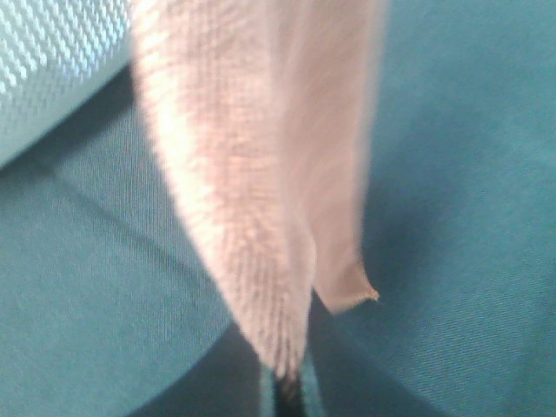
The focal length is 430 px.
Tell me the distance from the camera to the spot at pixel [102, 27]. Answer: About 16.9 inches.
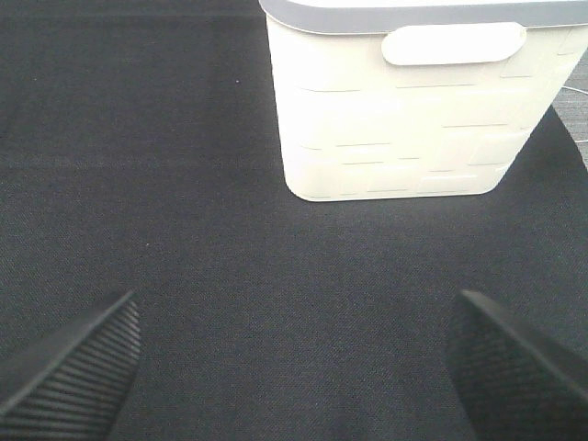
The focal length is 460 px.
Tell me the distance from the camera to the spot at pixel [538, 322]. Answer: About 14.6 inches.
